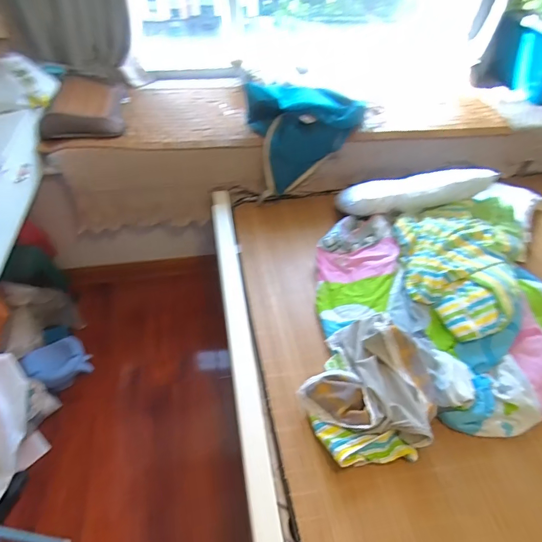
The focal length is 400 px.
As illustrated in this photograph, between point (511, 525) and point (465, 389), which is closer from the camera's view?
point (511, 525)

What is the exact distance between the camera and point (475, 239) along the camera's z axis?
4.256ft

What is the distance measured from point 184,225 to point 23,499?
109.8 cm

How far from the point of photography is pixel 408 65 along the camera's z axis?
227.7cm

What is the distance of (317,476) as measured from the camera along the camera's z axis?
2.952ft

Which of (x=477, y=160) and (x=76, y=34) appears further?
(x=477, y=160)

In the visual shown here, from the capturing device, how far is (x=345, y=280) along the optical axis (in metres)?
1.288

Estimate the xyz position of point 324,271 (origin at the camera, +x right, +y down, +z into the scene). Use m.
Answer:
(0.177, 0.001, 1.325)

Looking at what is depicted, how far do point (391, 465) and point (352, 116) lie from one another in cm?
121.4

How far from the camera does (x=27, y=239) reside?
4.977 ft

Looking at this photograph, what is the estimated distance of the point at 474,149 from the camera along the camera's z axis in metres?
1.877

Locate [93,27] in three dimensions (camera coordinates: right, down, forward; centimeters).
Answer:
(-73.0, -100.1, 165.6)

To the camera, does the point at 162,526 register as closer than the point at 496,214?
Yes

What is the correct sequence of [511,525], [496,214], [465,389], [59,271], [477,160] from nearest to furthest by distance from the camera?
[511,525] < [465,389] < [496,214] < [59,271] < [477,160]

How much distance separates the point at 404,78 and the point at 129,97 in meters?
1.548

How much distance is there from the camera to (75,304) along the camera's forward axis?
170.4 centimetres

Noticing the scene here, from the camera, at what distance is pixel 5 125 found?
1.281 metres

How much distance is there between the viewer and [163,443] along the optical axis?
137.4 cm

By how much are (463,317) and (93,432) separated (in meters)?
1.242

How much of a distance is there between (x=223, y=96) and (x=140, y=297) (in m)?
0.947

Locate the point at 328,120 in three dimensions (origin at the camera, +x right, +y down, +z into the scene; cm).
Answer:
(21.3, -55.8, 149.3)

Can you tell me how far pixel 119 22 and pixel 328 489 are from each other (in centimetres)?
184.0

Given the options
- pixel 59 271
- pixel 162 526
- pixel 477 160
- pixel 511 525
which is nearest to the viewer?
pixel 511 525
